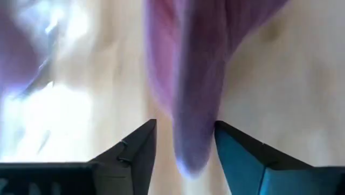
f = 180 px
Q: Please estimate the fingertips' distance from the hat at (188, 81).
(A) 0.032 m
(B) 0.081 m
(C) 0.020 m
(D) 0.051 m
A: (A) 0.032 m
